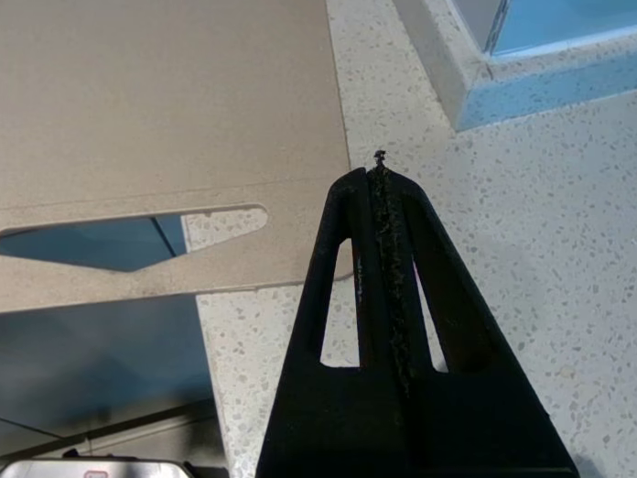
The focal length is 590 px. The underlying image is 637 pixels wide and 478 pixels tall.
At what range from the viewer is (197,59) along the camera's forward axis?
1.104 feet

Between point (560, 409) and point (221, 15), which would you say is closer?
point (560, 409)

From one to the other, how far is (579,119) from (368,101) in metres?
0.12

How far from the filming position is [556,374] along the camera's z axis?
281mm

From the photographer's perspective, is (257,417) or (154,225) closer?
(257,417)

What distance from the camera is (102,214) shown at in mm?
303

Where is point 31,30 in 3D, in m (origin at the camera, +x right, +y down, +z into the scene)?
(-0.174, -0.126, 0.348)

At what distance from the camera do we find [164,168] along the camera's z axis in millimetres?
311

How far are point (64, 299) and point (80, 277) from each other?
14 millimetres

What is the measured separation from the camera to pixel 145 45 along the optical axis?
0.34 meters

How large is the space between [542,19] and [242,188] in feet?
0.58

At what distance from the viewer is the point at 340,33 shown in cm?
36.3

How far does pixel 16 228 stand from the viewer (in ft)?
0.99

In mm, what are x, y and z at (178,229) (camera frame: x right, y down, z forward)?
(-76, -6, 318)

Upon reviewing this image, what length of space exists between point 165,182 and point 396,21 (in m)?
0.18

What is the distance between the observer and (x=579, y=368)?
28.3cm

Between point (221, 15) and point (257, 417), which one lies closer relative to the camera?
point (257, 417)

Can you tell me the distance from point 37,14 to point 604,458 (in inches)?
15.39

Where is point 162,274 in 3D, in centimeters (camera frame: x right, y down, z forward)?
(-8.0, 1.8, 30.2)

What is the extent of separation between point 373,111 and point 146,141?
130 mm

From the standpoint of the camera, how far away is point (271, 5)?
0.35m
